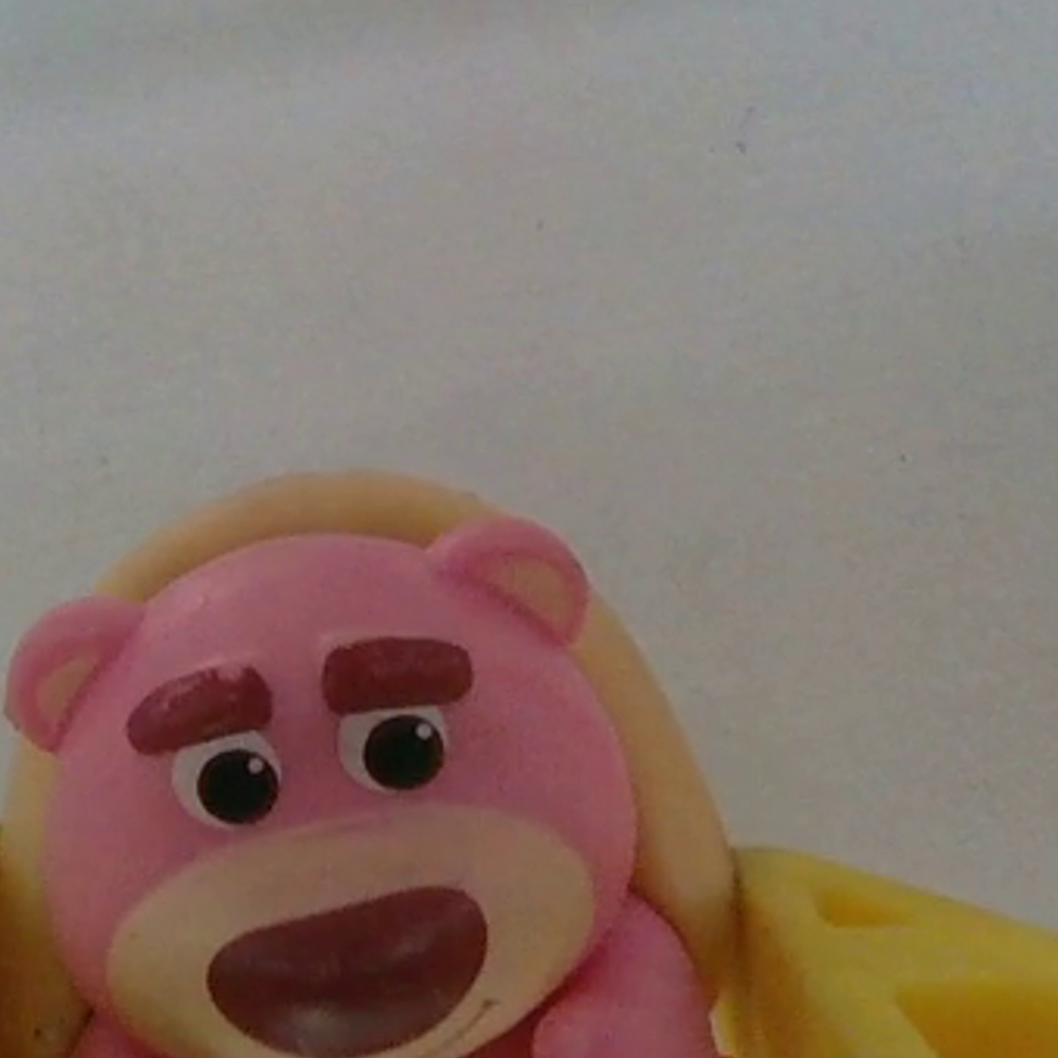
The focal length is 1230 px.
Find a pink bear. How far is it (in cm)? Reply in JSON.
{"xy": [369, 965], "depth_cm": 6.9}
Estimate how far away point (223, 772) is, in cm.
7.2
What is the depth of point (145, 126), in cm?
18.7
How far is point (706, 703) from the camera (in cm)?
12.7
